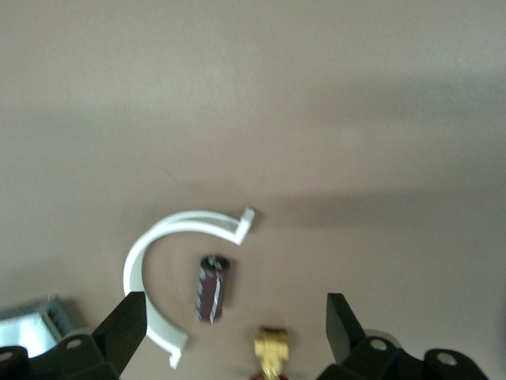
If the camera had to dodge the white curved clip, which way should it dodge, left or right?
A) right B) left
A) right

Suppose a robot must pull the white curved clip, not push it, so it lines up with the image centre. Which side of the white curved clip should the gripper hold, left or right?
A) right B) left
A) right

